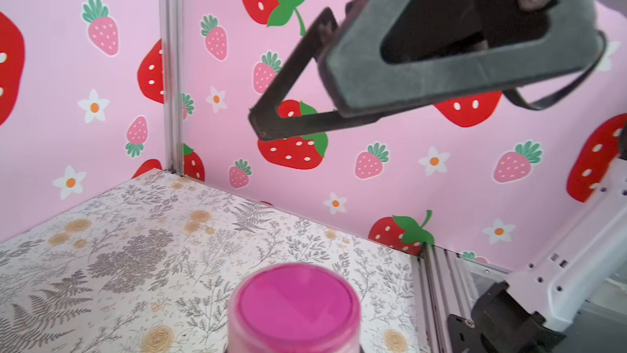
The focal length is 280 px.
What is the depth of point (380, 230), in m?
0.689
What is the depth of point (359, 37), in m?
0.069
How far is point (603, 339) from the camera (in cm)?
51.1
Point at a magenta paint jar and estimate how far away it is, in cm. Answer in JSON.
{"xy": [294, 305], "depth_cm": 6.8}
